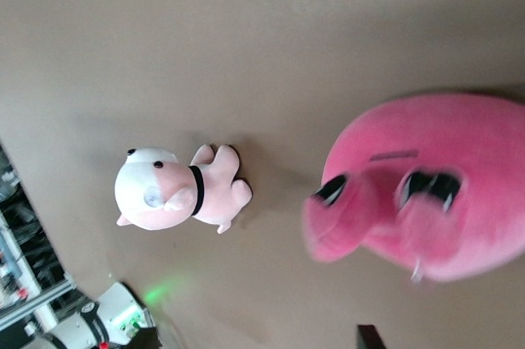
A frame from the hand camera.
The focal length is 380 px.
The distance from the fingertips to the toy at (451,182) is 12.9cm.
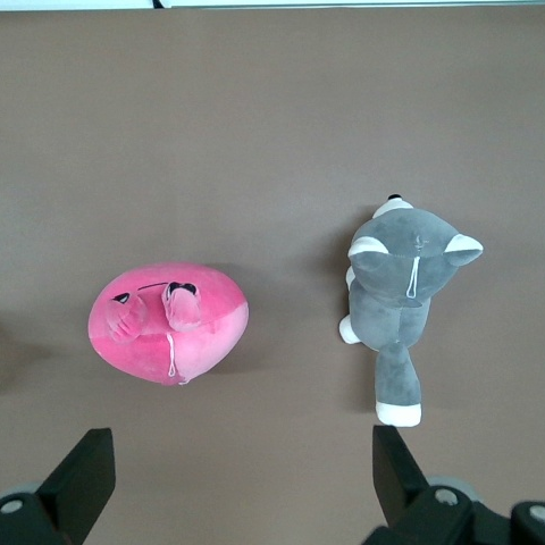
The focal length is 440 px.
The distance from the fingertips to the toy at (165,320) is 31.2cm.
